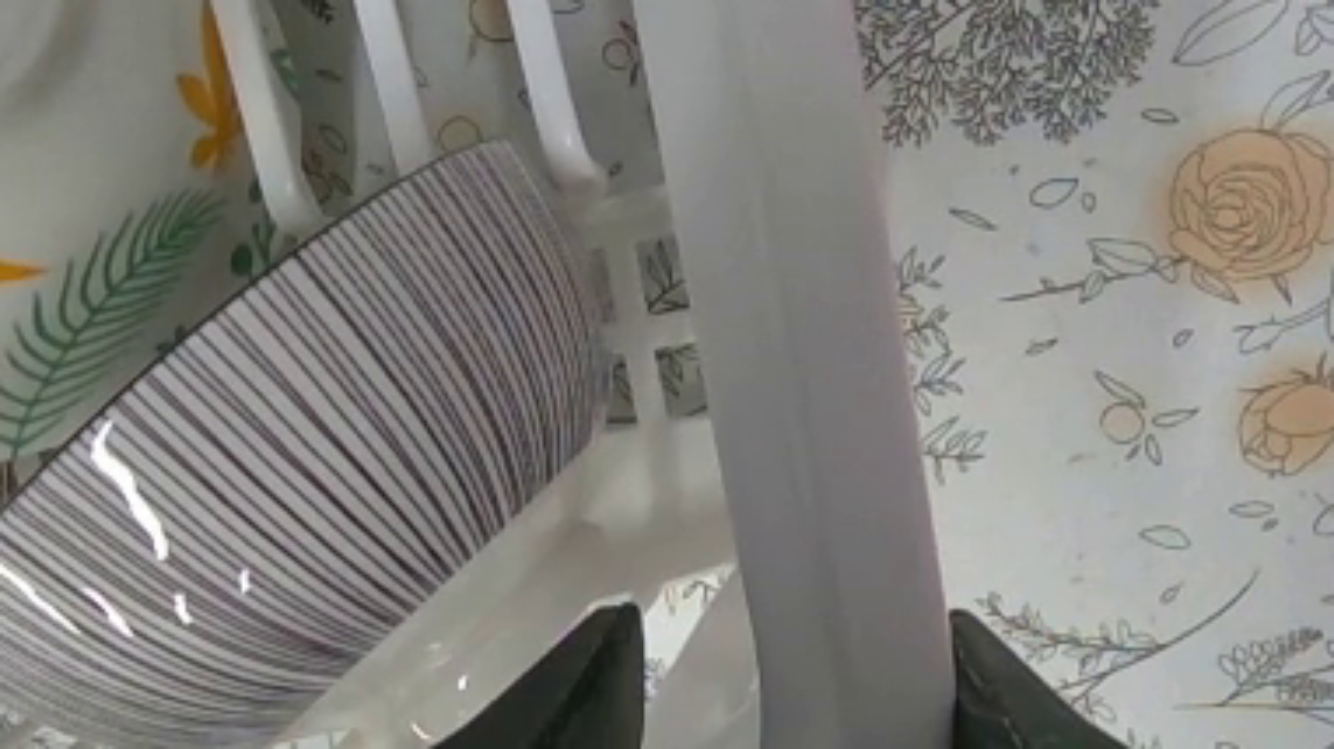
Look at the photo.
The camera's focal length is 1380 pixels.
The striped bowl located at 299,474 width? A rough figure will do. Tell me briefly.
5 cm

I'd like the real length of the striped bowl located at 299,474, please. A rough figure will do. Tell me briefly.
Approximately 9 cm.

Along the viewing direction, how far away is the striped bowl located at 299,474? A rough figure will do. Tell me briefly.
Approximately 17 cm.

